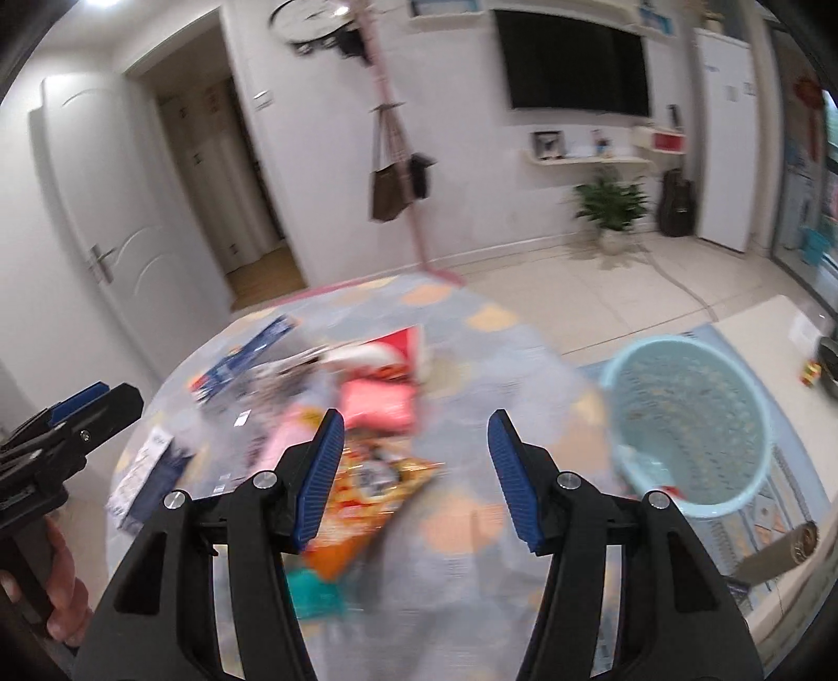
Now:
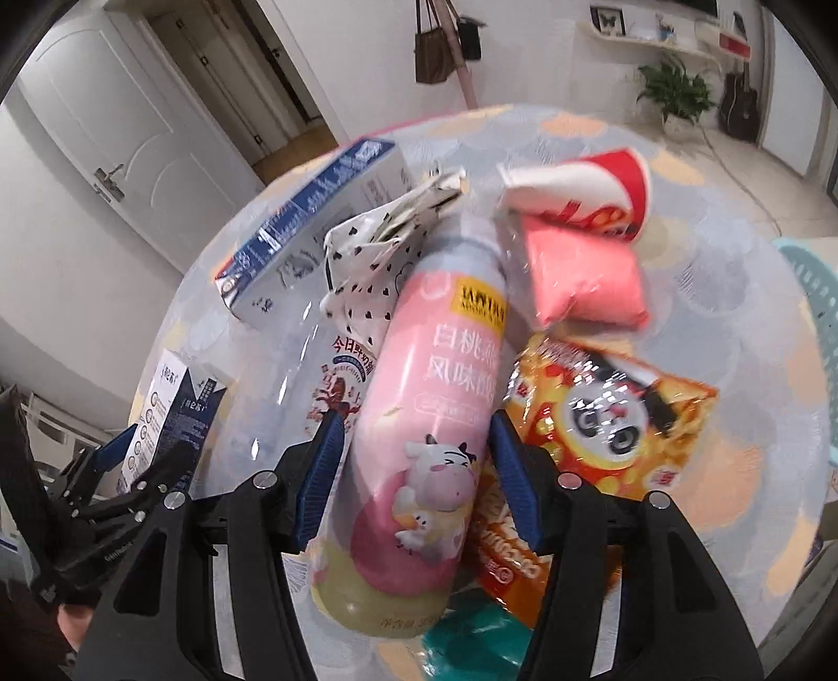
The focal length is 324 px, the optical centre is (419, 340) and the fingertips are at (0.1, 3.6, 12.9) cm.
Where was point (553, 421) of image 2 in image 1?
[347, 479]
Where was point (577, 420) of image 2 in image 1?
[358, 479]
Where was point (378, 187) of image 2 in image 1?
[284, 349]
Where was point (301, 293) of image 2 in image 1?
[241, 406]
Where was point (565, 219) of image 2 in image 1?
[364, 374]
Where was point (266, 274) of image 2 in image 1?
[223, 393]
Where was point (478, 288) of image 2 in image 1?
[316, 413]
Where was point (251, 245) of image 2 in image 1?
[214, 377]
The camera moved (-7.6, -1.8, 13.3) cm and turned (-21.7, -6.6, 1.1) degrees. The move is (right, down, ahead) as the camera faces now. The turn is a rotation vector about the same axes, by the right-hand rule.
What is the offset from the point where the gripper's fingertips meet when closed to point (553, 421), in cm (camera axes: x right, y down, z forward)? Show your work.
In image 1: (347, 479)
Lens distortion: too large to triangulate
Depth by eye ≈ 11.4 cm
Right of the camera ≈ 5.2 cm
Down from the camera ≈ 3.1 cm
Offset = (right, down, depth) − fingertips = (5.2, 3.1, 11.4) − (0.1, 3.6, 12.9) = (5.1, -0.5, -1.5) cm
Between the fingers? no
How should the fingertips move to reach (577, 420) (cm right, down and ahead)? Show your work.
In image 1: (358, 479)
Lens distortion: too large to triangulate
Depth by eye ≈ 11.0 cm
Right of the camera ≈ 6.1 cm
Down from the camera ≈ 3.1 cm
Offset = (right, down, depth) − fingertips = (6.1, 3.1, 11.0) − (0.1, 3.6, 12.9) = (6.0, -0.5, -1.9) cm
Between the fingers? no
